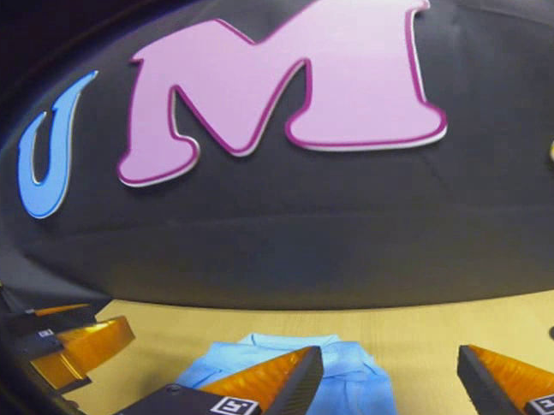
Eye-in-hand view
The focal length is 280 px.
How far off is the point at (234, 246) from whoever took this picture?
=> 14.3 in
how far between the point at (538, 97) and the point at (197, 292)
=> 22.8 in
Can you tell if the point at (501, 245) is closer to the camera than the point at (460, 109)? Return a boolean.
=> false
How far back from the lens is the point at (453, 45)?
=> 7.4 in
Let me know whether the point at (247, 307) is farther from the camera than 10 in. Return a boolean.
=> true
